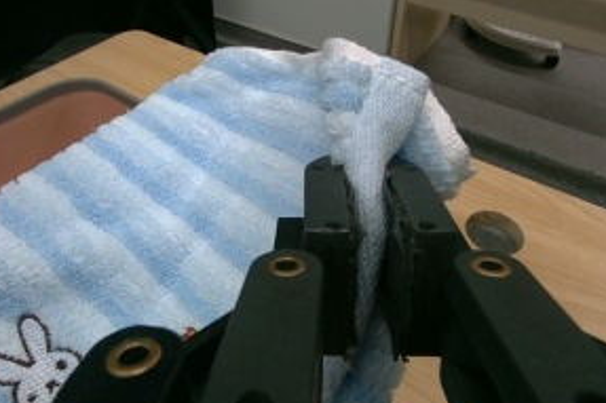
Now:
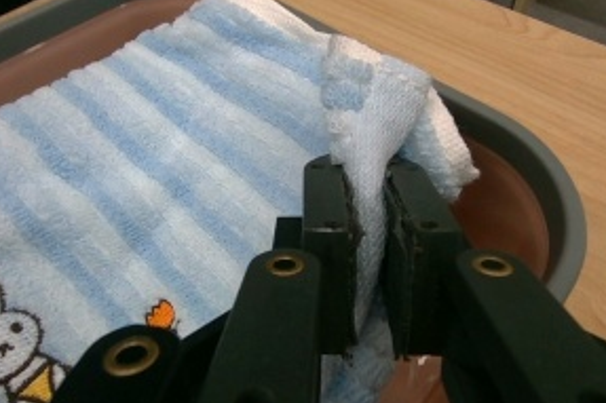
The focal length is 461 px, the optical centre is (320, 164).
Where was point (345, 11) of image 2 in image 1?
hidden
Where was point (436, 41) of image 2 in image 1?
hidden
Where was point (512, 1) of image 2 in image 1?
hidden
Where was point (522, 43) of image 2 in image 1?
hidden
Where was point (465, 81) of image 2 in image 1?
hidden
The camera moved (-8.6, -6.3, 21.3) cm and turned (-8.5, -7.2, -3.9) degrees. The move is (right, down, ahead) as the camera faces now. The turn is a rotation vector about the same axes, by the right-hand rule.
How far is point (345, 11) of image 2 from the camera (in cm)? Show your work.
Same point in image 1: hidden, so can't triangulate
Estimated depth ≈ 32.3 cm
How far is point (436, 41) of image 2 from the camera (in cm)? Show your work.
Same point in image 1: hidden, so can't triangulate
Estimated depth ≈ 29.9 cm
